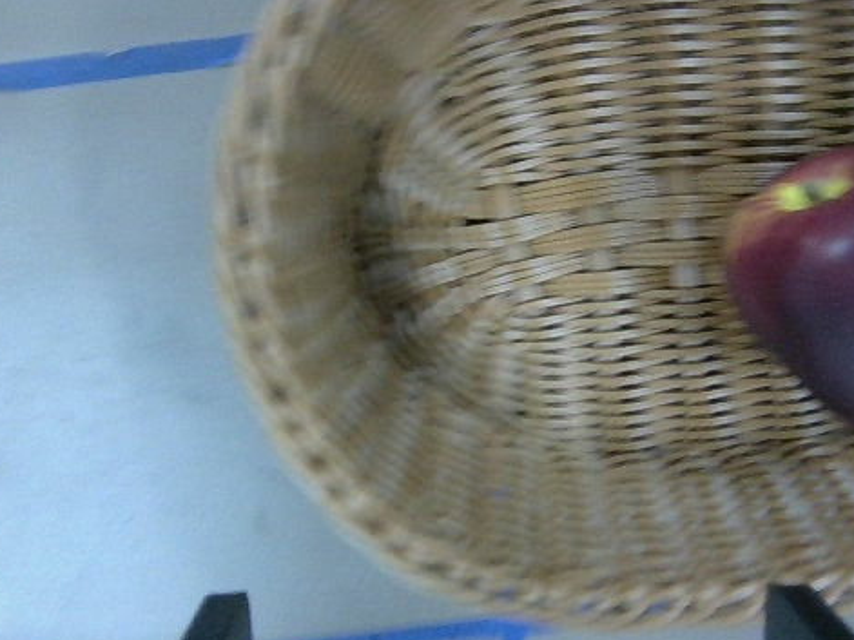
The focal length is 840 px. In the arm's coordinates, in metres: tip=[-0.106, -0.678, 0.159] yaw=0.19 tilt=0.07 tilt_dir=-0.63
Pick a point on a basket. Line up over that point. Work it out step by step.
Basket: pixel (515, 93)
Going straight down, the gripper lands at: (457, 400)
Gap right in the picture ≈ 0.022 m
Gap up in the picture ≈ 0.109 m
Picture right, in the arm's axes = (cos(yaw), sin(yaw)) = (cos(0.19), sin(0.19)) = (0.982, 0.189)
Picture up, in the arm's axes = (-sin(yaw), cos(yaw)) = (-0.189, 0.982)
Move = gap right × picture right + gap up × picture up = 0.022 × (0.982, 0.189) + 0.109 × (-0.189, 0.982) = (0.001, 0.111) m
Target = tip + move = (-0.106, -0.678) + (0.001, 0.111) = (-0.105, -0.567) m
Length of the move = √(0.001² + 0.111²) = 0.111 m
Lined up already (within 0.02 m)? 0.111 ≥ 0.02, so no
